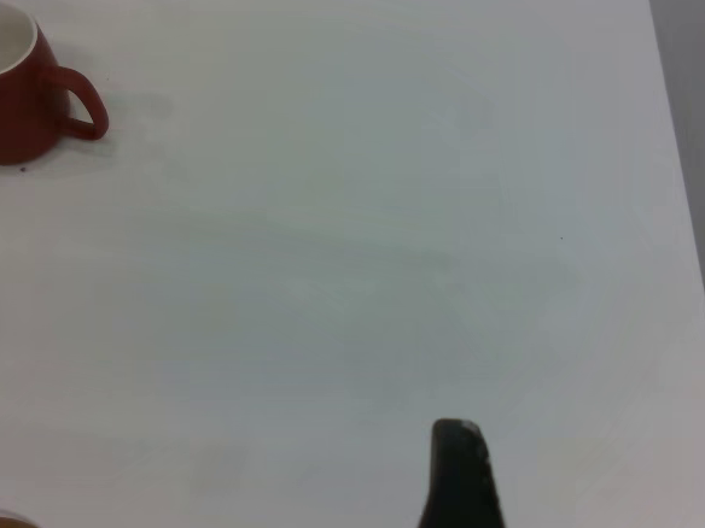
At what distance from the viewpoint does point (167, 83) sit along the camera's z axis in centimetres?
60.6

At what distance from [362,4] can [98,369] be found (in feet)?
1.327

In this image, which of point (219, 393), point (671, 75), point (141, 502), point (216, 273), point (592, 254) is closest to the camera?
point (141, 502)

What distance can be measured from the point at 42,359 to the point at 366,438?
21.8 centimetres

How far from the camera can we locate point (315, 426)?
0.478 meters

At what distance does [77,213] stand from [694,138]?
0.632m

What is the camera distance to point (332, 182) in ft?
1.885

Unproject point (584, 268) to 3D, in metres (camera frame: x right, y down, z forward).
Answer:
(0.175, 0.003, 0.560)

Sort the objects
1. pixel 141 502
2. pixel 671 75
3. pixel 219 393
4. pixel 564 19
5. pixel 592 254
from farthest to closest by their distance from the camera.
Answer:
pixel 671 75, pixel 564 19, pixel 592 254, pixel 219 393, pixel 141 502

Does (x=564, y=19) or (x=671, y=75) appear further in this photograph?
(x=671, y=75)

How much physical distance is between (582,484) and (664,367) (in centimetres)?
11.0

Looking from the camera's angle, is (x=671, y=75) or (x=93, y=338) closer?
(x=93, y=338)

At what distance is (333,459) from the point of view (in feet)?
1.536

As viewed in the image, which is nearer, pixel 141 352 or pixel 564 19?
pixel 141 352

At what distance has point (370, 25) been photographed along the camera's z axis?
2.176ft

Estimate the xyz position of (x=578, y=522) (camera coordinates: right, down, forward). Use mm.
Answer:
(141, 162, 465)

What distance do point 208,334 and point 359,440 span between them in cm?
12.5

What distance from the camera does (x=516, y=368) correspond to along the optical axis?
1.683 feet

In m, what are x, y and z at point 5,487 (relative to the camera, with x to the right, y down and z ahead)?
(-0.208, 0.134, 0.439)

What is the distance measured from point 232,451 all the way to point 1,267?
0.210 metres

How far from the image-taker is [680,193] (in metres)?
0.605

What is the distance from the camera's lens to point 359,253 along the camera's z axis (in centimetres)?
54.5

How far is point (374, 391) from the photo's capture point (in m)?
0.494
